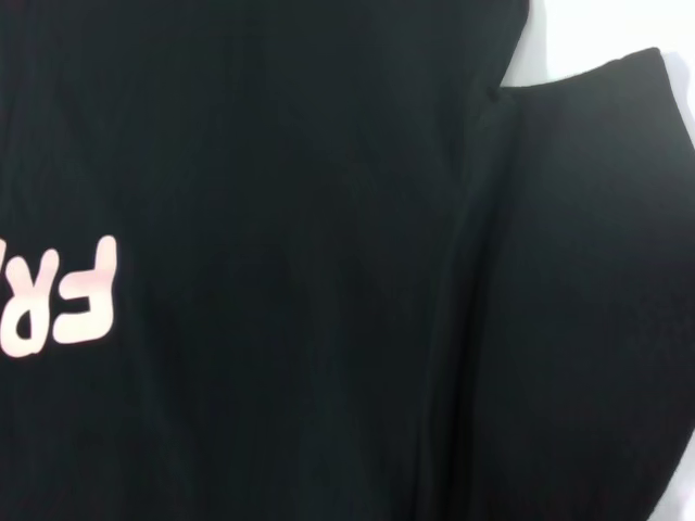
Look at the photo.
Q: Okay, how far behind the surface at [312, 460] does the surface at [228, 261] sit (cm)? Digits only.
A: 4.0
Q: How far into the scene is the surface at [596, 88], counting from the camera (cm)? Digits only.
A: 22.6
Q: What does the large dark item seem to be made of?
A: Soft fabric
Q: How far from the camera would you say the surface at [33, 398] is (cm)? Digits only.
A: 29.4
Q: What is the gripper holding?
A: No gripper is visible in the photo, and nothing is seen being held.
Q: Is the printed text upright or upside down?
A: Upside down
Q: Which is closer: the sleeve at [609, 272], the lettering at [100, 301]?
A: sleeve
